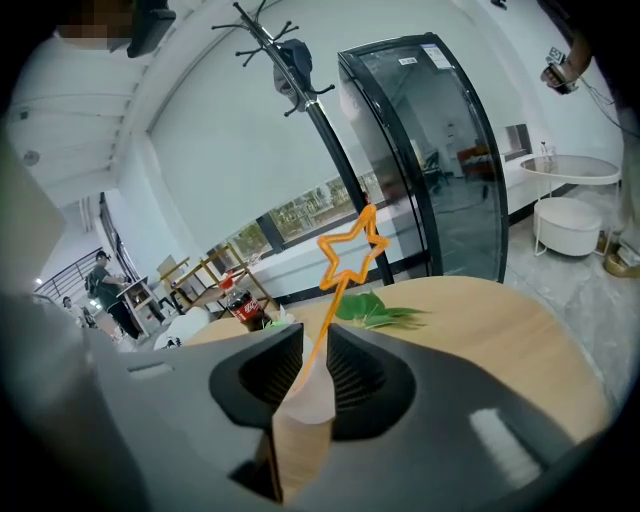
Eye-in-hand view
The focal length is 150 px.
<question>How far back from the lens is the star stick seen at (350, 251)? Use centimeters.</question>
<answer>90.5 cm.</answer>
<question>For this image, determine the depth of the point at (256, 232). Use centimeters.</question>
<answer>140.5 cm.</answer>
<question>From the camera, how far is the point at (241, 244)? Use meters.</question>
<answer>1.509 m.</answer>
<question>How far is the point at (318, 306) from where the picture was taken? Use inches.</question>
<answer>12.8 in.</answer>
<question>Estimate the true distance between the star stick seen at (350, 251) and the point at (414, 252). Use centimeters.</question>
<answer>38.7 cm.</answer>
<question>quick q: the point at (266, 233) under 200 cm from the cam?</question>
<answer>Yes.</answer>
